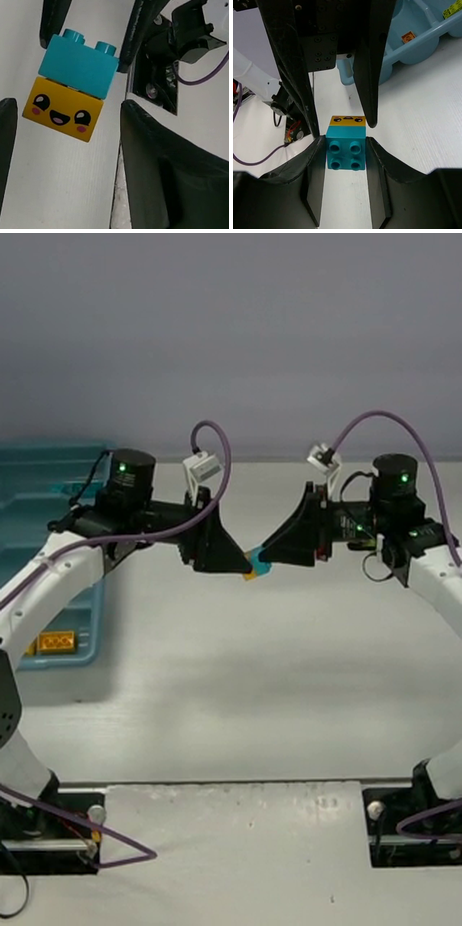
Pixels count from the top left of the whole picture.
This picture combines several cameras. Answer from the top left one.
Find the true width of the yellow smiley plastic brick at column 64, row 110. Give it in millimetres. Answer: The estimated width of the yellow smiley plastic brick at column 64, row 110 is 19 mm.
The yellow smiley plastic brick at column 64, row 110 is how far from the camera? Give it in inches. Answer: The depth of the yellow smiley plastic brick at column 64, row 110 is 5.3 in.
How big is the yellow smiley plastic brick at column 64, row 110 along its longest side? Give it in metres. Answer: The longest side of the yellow smiley plastic brick at column 64, row 110 is approximately 0.031 m.
